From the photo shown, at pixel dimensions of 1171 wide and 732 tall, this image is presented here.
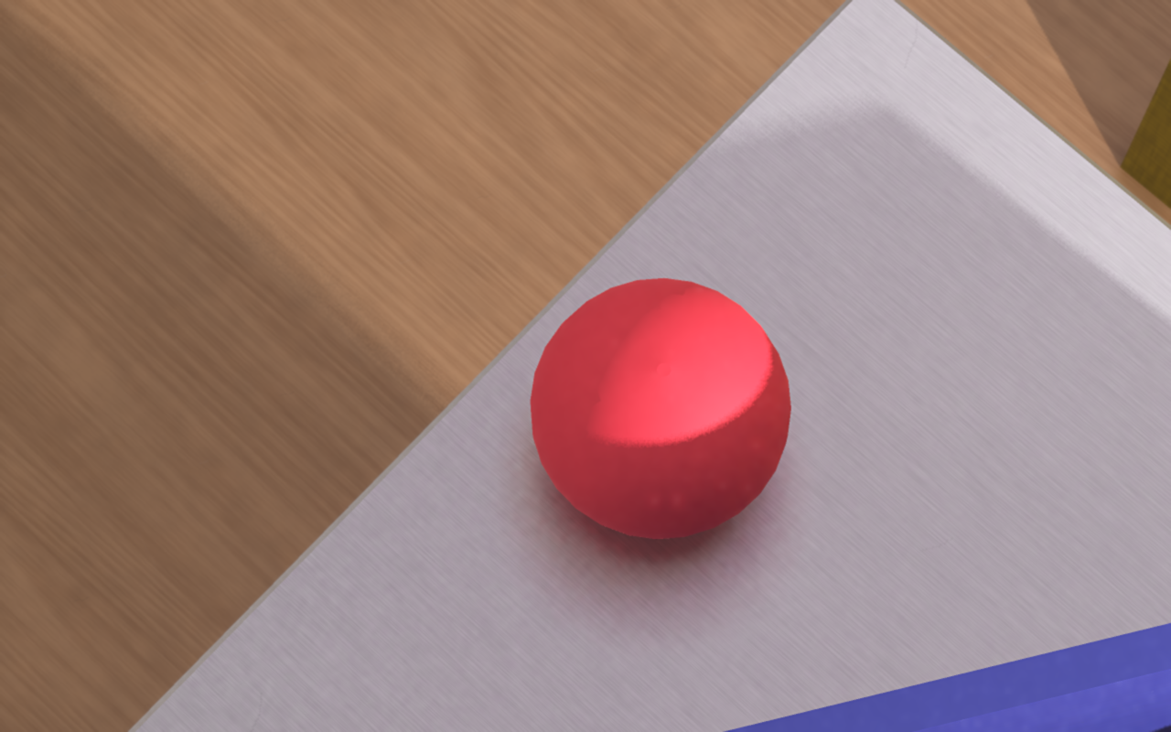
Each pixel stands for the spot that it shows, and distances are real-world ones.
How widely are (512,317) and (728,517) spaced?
92.2 cm

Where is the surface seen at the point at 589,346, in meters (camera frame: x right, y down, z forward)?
(0.001, -0.005, 0.804)

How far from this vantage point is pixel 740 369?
0.802 metres

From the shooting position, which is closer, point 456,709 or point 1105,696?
point 1105,696

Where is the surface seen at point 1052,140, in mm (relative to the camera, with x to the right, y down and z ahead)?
(134, -65, 889)

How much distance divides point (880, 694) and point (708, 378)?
113mm

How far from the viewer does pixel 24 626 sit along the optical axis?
1683 millimetres

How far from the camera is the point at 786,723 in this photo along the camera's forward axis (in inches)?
28.22

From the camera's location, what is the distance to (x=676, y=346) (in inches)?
31.40

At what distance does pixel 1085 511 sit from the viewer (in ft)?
2.809

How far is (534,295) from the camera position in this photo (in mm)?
1741

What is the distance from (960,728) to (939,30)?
110.3cm

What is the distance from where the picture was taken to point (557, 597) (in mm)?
848

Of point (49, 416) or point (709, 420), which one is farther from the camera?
point (49, 416)

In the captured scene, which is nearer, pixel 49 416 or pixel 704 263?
pixel 704 263

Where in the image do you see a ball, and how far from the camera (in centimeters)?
[660, 408], 79.3 centimeters

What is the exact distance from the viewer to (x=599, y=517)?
2.678 ft

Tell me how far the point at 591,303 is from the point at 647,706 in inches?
4.40
